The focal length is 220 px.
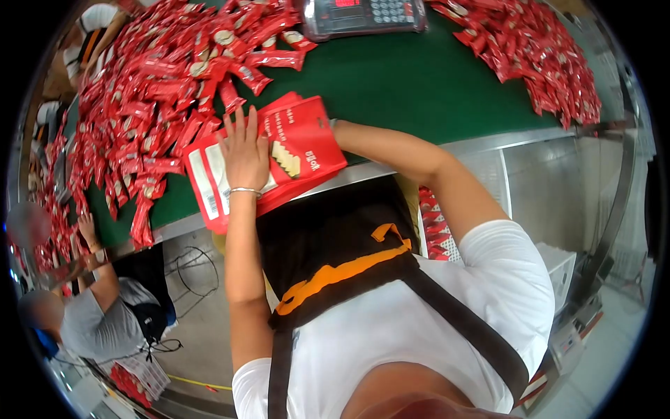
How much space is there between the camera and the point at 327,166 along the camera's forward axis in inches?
15.43

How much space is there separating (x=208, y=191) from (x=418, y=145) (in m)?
0.43

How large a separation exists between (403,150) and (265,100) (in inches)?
12.41

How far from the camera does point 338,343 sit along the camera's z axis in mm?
202

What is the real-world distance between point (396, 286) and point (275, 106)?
1.272 feet

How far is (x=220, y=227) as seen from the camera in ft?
1.37

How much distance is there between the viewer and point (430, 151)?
1.038ft

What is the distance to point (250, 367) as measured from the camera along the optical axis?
0.22 m

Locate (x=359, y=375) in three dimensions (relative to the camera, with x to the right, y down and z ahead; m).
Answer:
(0.024, 0.160, 0.160)

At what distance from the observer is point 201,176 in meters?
0.41

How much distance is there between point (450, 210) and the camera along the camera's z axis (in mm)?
274

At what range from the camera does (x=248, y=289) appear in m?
0.34

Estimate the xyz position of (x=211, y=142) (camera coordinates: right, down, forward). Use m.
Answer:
(-0.263, -0.145, 0.391)

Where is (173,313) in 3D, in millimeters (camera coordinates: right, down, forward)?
(-769, 501, 719)

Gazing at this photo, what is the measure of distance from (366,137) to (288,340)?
327 millimetres

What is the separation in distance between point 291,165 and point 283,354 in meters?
0.30

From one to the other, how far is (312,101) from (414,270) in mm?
305

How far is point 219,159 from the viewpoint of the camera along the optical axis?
1.330ft
